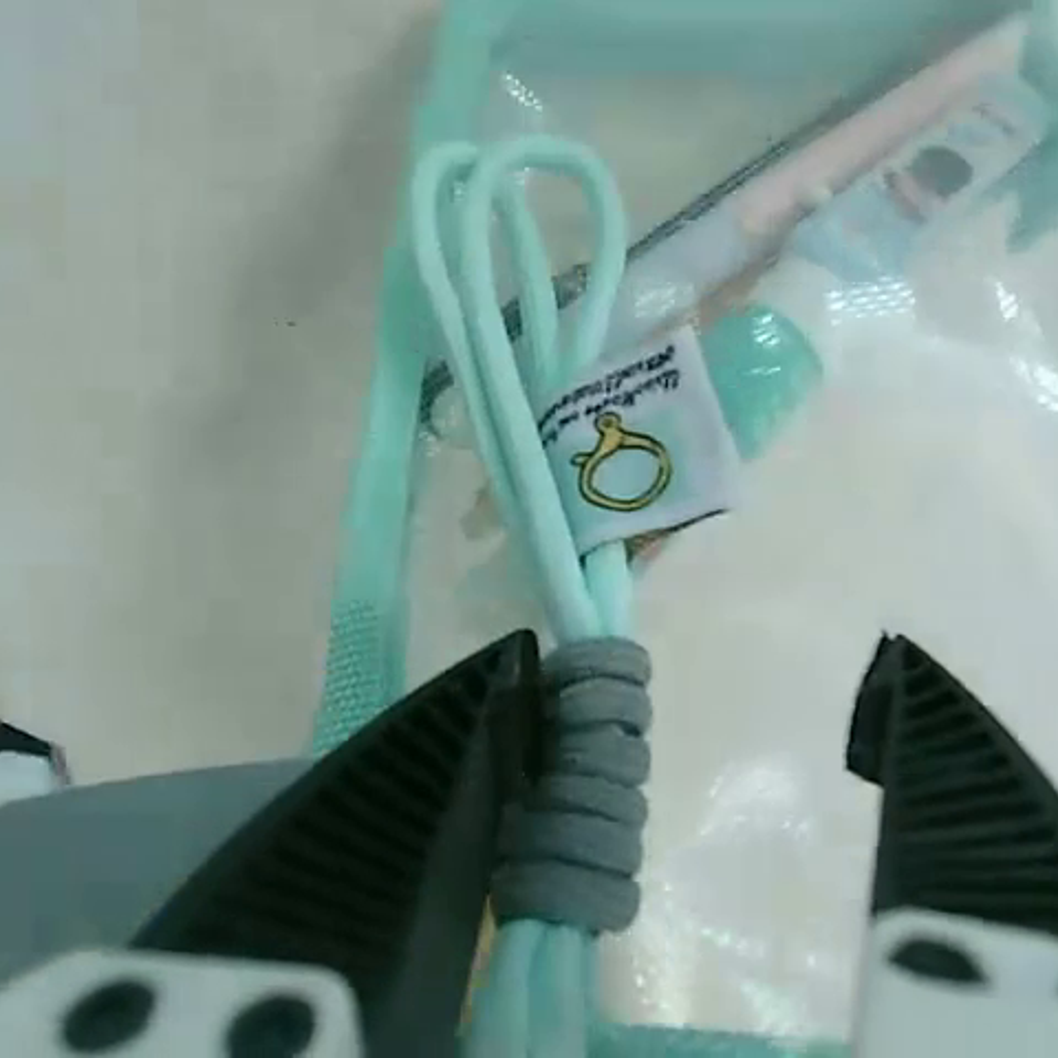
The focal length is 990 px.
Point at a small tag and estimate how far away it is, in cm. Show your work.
Location: (635, 450)
Endpoints: (554, 469), (719, 414)
Size in pixels = sqrt((719 - 554)^2 + (469 - 414)^2) = 174 px
Physical size: about 2.4 cm
Depth = focal length * physical size / size in pixels = 990 * 2.4 / 174 = 13.7 cm
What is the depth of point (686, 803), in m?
0.258
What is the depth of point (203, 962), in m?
0.076
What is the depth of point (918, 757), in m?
0.103
